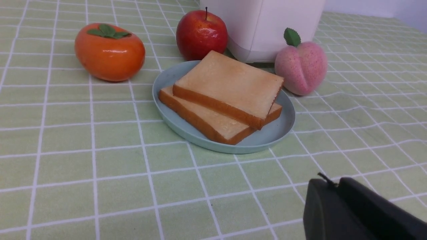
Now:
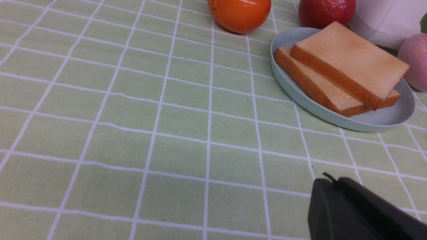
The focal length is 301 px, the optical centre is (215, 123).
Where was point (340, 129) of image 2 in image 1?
[234, 156]
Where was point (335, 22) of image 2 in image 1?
[212, 51]
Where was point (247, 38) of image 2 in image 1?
[129, 84]
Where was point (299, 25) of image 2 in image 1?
[182, 58]
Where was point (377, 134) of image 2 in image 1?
[269, 149]
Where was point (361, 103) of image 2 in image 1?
[247, 126]
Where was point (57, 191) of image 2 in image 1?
out of view
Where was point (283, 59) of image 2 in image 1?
[168, 99]
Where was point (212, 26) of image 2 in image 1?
[89, 80]
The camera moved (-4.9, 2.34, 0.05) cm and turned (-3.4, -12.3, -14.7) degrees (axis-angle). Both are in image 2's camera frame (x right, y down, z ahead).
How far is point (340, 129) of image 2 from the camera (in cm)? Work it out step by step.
Match in image 1: (234, 156)
Lens distortion: small
Without the rotation = (234, 156) rotated by (3.4, 12.3, 14.7) degrees = (293, 151)
Shift in x = 293 - 340 = -47 px
Pixels from centre = 293 - 215 = 78 px
Depth = (focal length · move right - pixels from centre · move ahead) / shift = (301 · (-4.9) - 78 · 0.05) / (-47) = (-1474.9 - 3.9) / (-47) = -1478.8 / (-47) = 31.5 cm
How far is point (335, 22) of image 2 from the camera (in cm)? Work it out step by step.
Match in image 1: (212, 51)
Lens distortion: small
Without the rotation = (212, 51) rotated by (3.4, 12.3, 14.7) degrees = (299, 40)
Shift in x = 299 - 335 = -36 px
Pixels from centre = 299 - 215 = 84 px
Depth = (focal length · move right - pixels from centre · move ahead) / shift = (301 · (-4.9) - 84 · 0.05) / (-36) = (-1474.9 - 4.2) / (-36) = -1479.1 / (-36) = 41.1 cm
